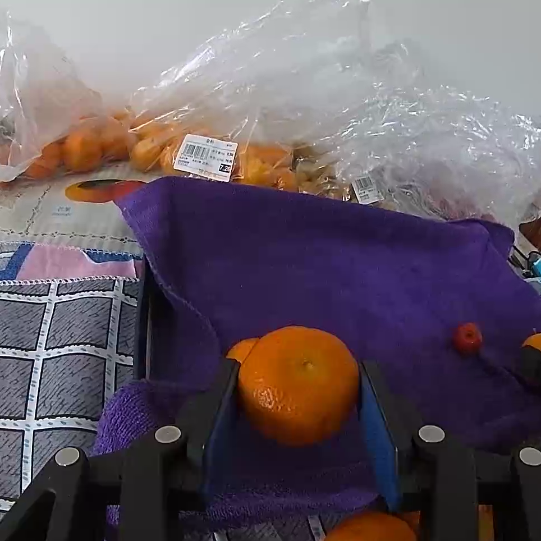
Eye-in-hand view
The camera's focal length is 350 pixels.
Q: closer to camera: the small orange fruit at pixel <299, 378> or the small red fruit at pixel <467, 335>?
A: The small orange fruit.
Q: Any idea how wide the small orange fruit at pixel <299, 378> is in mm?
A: 36 millimeters.
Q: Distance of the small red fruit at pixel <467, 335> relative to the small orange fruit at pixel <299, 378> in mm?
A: 175 millimeters.
